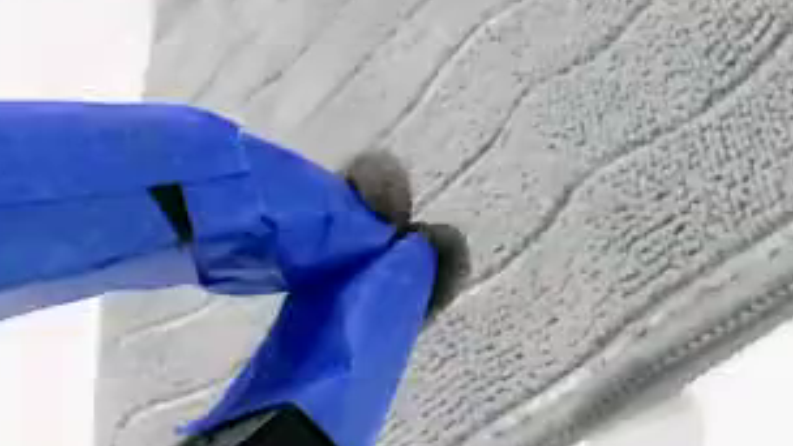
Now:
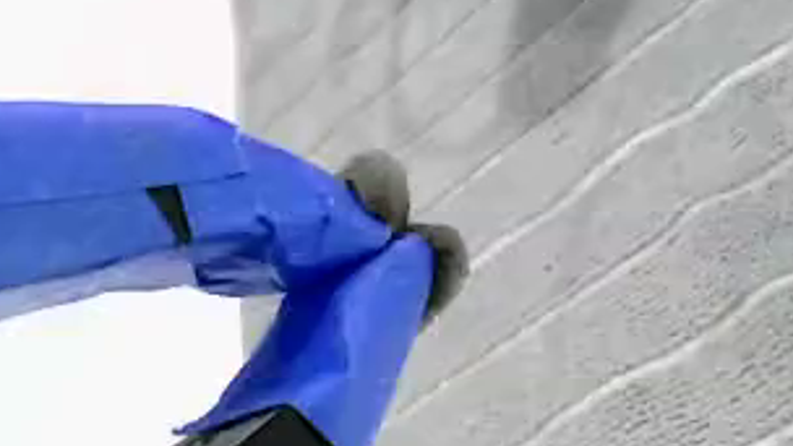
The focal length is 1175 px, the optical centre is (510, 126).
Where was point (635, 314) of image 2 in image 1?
[465, 230]
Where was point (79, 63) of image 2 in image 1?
[33, 53]
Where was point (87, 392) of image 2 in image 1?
out of view
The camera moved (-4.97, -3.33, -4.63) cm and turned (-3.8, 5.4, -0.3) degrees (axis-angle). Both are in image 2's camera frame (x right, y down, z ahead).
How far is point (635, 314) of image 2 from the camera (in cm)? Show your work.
In image 1: (465, 230)
Lens distortion: small
Without the rotation = (465, 230) rotated by (3.8, -5.4, 0.3) degrees = (353, 152)
Shift in x = 353 − 635 = -282 px
Pixels from centre = 353 − 510 = -157 px
Depth = (focal length × move right − pixels from centre × move ahead) ÷ shift = (1175 × (-4.97) − (-157) × (-4.63)) ÷ (-282) = (-5839.75 − 726.91) ÷ (-282) = -6566.66 ÷ (-282) = 23.3 cm
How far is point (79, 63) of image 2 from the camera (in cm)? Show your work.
In image 1: (33, 53)
Lens distortion: small
Without the rotation = (33, 53) rotated by (3.8, -5.4, 0.3) degrees = (-105, -34)
Shift in x = -105 − 79 = -184 px
Pixels from centre = -105 − 510 = -615 px
Depth = (focal length × move right − pixels from centre × move ahead) ÷ shift = (1175 × (-4.97) − (-615) × (-4.63)) ÷ (-184) = (-5839.75 − 2847.45) ÷ (-184) = -8687.2 ÷ (-184) = 47.2 cm
